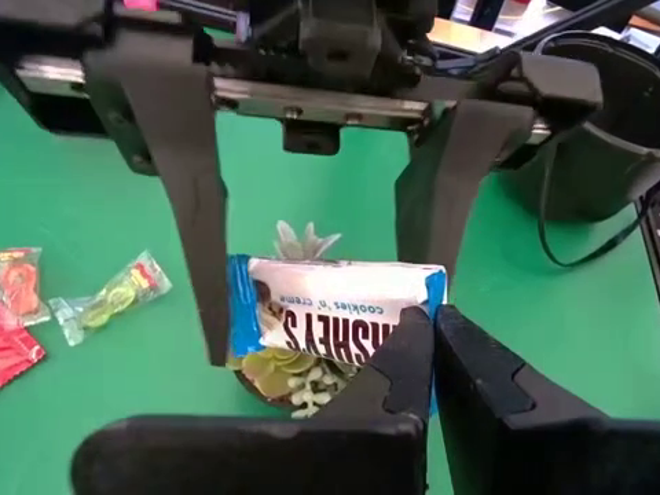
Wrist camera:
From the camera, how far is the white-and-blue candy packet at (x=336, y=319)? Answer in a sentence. The camera is separated from the white-and-blue candy packet at (x=336, y=319) by 4.9 in.
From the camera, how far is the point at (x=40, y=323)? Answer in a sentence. The camera is separated from the point at (x=40, y=323) by 13.7 in.
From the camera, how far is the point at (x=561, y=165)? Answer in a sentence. The camera is separated from the point at (x=561, y=165) by 15.3 in.
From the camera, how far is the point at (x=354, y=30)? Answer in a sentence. The camera is separated from the point at (x=354, y=30) by 4.9 in.
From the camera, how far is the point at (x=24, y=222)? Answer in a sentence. The camera is separated from the point at (x=24, y=222) by 15.6 in.
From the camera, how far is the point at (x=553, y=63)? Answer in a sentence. The camera is separated from the point at (x=553, y=63) by 5.3 in.
